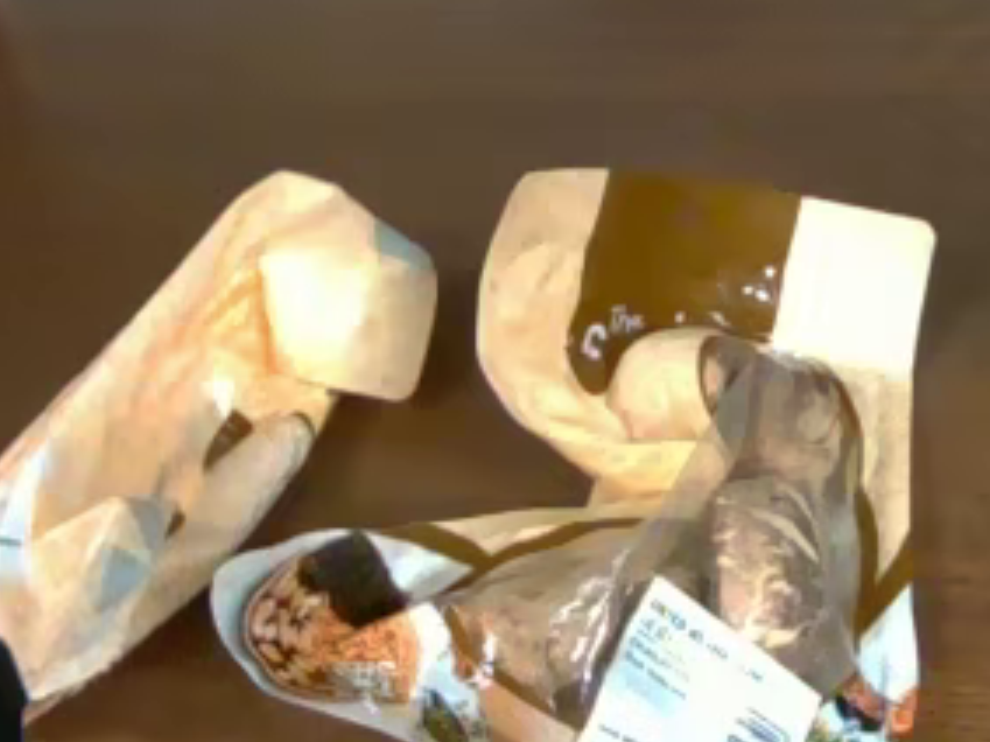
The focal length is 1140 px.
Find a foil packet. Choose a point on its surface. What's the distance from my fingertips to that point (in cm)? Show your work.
Where the fingertips would meet: pixel (653, 688), depth ≈ 9.5 cm
Foil packet: pixel (159, 411), depth ≈ 31.1 cm
Forward = object depth − fingertip depth = 31.1 − 9.5 = 21.6 cm
Right of the fingertips ≈ -13.8 cm
Down from the fingertips ≈ 0.1 cm
Distance = √(forward² + right² + down²) = √(21.6² + (-13.8)² + 0.1²) = 25.6 cm
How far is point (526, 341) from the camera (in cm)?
30.8
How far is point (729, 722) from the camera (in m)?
0.225
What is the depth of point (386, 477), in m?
0.330
